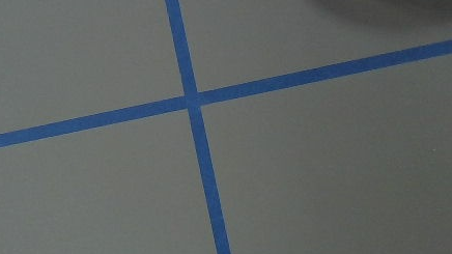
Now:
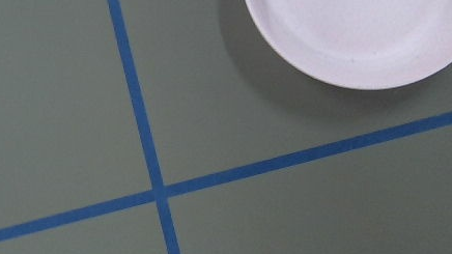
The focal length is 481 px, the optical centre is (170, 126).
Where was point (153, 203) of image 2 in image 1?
[185, 111]
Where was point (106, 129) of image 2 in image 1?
[136, 27]
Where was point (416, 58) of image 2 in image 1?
out of view
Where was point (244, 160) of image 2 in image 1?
[287, 68]
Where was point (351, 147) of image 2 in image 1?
[406, 60]
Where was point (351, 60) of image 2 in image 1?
out of view
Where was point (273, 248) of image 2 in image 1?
[313, 165]
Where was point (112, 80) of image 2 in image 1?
out of view
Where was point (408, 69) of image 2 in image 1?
out of view
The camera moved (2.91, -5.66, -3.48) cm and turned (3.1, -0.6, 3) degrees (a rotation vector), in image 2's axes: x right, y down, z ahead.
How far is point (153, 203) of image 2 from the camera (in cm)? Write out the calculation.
Same point in image 1: (185, 111)
Lens distortion: small
Without the rotation = (185, 111) rotated by (-3.1, 0.6, -3) degrees = (190, 136)
Disparity in y = 136 - 203 = -67 px
Pixels from centre = 136 - 126 = 10 px
Depth = (focal length * move down - pixels from centre * move ahead) / disparity = (481 * (-5.66) - 10 * (-3.48)) / (-67) = (-2722.46 - (-34.8)) / (-67) = -2687.66 / (-67) = 40.1 cm
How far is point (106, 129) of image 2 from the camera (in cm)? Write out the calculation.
Same point in image 1: (136, 27)
Lens distortion: small
Without the rotation = (136, 27) rotated by (-3.1, 0.6, -3) degrees = (137, 56)
Disparity in y = 56 - 129 = -73 px
Pixels from centre = 56 - 126 = -70 px
Depth = (focal length * move down - pixels from centre * move ahead) / disparity = (481 * (-5.66) - (-70) * (-3.48)) / (-73) = (-2722.46 - 243.6) / (-73) = -2966.06 / (-73) = 40.6 cm
